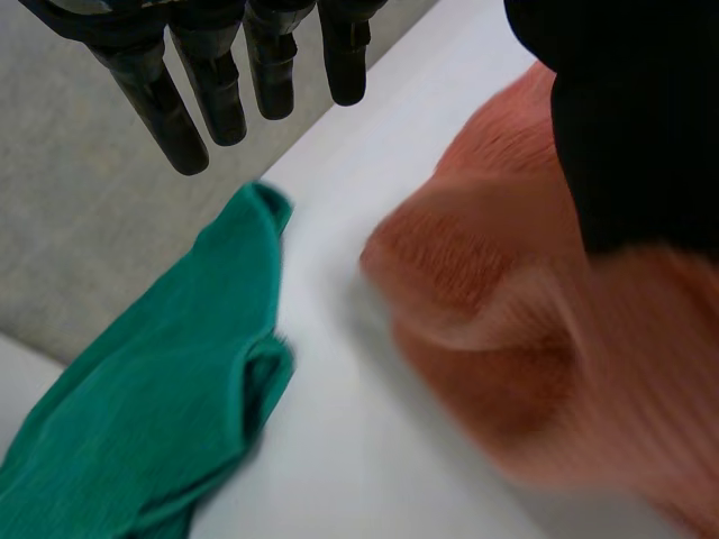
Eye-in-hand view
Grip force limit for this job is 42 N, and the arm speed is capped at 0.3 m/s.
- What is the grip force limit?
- 42 N
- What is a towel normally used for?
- It is used for drying or wiping things.
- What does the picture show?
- A black robotic hand is above a white surface with a green cloth and an orange-red cloth on it.
- Depth of the green cloth at (146, 371) from the viewer in millimeters? Roughly is fine.
- 259 mm
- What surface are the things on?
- They are on a smooth white surface, with a grey floor beyond it.
